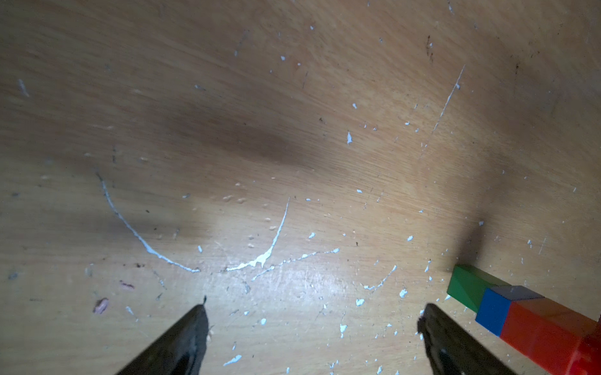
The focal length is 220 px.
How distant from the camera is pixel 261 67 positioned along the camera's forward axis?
0.420 feet

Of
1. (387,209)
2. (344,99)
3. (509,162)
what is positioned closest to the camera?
(344,99)

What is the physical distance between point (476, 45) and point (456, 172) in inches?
4.03

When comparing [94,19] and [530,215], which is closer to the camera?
[94,19]

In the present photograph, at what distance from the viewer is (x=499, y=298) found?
17.4cm

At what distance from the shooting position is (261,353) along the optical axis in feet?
0.53

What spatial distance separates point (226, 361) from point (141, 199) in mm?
119

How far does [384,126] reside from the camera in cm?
16.3

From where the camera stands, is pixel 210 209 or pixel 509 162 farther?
pixel 509 162

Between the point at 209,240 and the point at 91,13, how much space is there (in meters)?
0.11

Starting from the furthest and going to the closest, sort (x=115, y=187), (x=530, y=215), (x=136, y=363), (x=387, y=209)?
(x=530, y=215), (x=387, y=209), (x=115, y=187), (x=136, y=363)

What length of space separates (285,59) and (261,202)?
8.3 cm

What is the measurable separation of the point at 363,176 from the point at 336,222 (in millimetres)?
39

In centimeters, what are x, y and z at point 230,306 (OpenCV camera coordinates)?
(-4.7, 7.6, 14.7)

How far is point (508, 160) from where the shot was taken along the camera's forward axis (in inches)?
8.88

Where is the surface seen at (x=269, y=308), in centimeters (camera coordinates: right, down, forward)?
(-2.2, 8.3, 15.8)

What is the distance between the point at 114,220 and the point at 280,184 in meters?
0.09

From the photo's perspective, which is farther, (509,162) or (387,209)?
(509,162)

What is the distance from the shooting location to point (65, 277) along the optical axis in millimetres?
115

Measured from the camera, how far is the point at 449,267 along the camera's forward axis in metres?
0.22

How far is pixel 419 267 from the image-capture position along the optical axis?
206 millimetres

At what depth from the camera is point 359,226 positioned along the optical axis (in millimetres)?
172

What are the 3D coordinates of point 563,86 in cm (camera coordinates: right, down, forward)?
(30.3, -11.0, 23.7)
